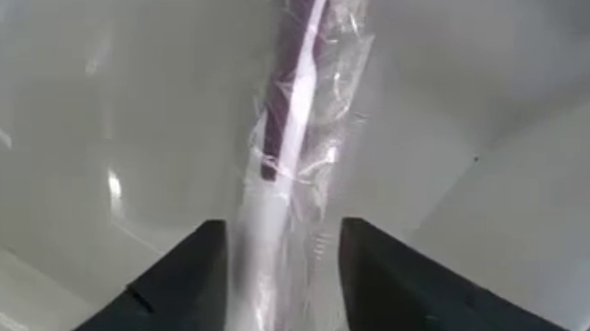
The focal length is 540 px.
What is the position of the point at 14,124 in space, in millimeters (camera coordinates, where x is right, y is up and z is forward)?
(-68, 10, 126)

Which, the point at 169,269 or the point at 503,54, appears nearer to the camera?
the point at 169,269

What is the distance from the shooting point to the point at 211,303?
82 millimetres

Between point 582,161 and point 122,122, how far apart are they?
101mm

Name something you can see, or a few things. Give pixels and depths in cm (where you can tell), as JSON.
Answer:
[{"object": "clear wrapper", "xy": [300, 92]}, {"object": "bin", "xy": [29, 109], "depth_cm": 12.5}]

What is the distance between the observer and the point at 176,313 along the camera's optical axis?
0.067 m

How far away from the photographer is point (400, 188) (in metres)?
0.141

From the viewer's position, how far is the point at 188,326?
0.217ft

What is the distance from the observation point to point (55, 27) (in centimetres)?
12.1

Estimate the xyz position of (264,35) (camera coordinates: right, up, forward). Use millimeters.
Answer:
(-7, 31, 128)

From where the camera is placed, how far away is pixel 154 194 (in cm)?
13.4

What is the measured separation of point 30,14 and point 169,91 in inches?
1.43

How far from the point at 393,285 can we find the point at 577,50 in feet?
0.291

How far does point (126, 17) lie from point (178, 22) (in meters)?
0.012

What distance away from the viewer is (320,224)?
0.439 feet

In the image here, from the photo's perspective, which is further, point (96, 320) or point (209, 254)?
point (209, 254)

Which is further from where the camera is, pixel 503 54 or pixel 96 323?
pixel 503 54

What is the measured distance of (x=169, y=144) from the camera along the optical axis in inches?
5.19
